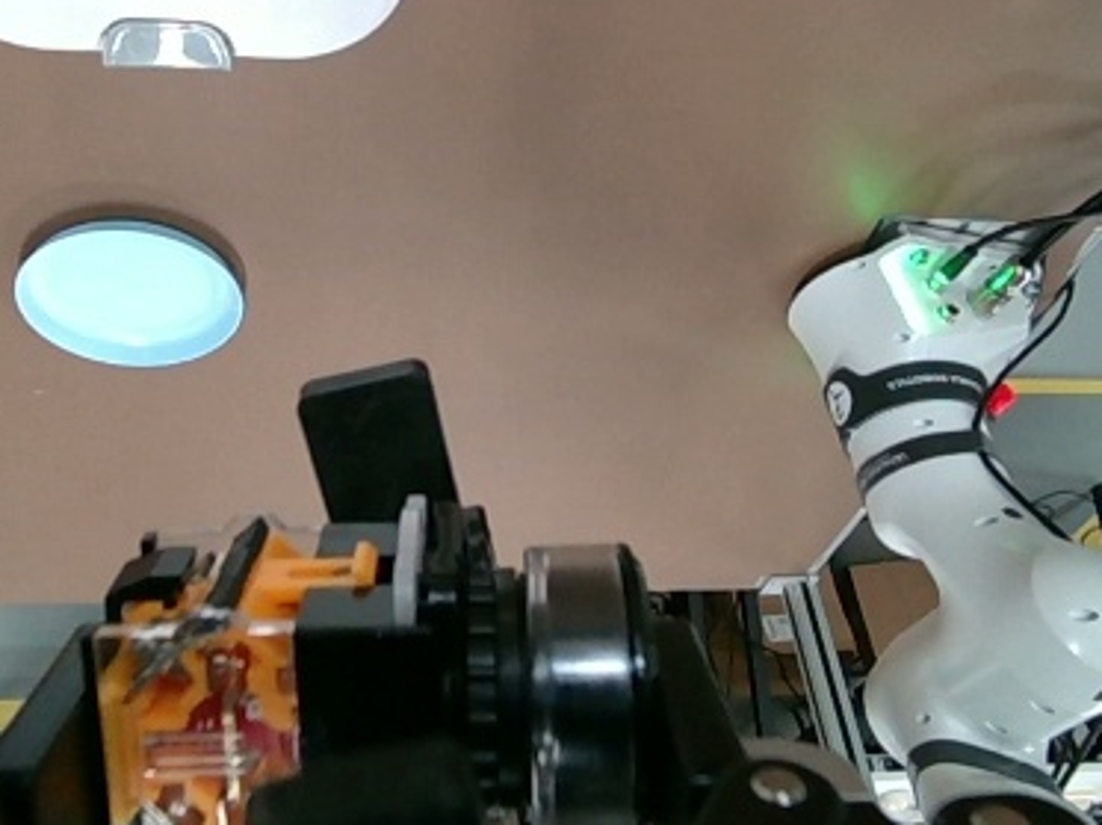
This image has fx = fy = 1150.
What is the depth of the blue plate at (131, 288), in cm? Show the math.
True size: about 18.9 cm
Edges: (16, 294), (243, 294)
Size in the image = 243 - 16 = 227 px
Distance from the camera = focal length * true size / size in the image = 1150 * 18.9 / 227 = 95.7 cm
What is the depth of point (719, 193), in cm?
93.5
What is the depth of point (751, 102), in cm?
85.7
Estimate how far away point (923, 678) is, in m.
0.794
